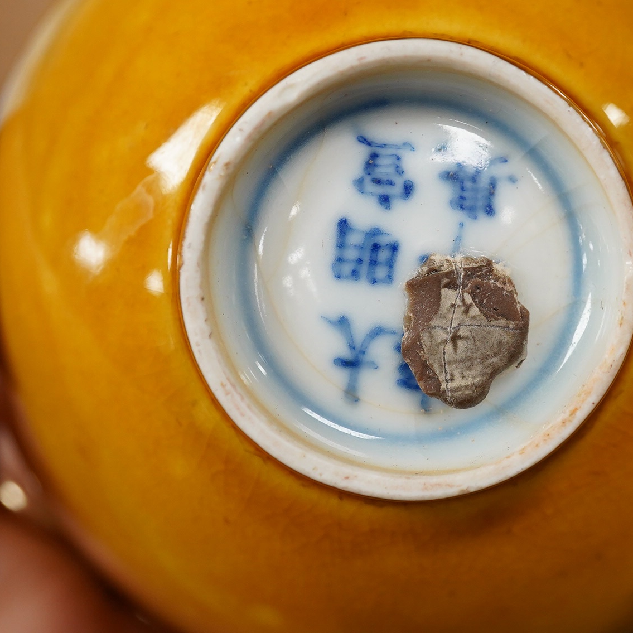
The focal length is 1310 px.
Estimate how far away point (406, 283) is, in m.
0.139
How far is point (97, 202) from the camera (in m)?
0.141
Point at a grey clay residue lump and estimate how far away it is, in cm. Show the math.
Position in the image: (462, 328)
Edges: (457, 408), (466, 257)
Apparent size = √((466 − 457)² + (408 − 257)²) = 151 px
Physical size ≈ 1.6 cm
Depth = focal length × physical size ÷ apparent size = 1310 × 1.6 ÷ 151 = 13.9 cm
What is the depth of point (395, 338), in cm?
14.1
